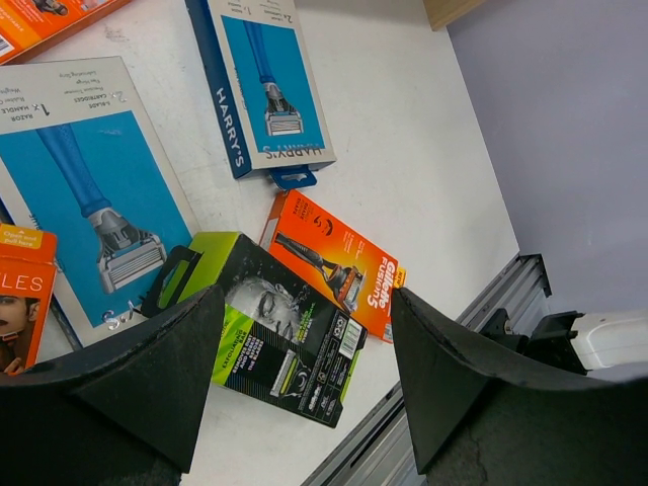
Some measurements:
**From the camera's view, which side of the orange pack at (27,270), left or right, is nearer to the gripper?**
Right

**Turning the image 90 degrees clockwise, in which half would the orange pack land, bottom or top?**
Top

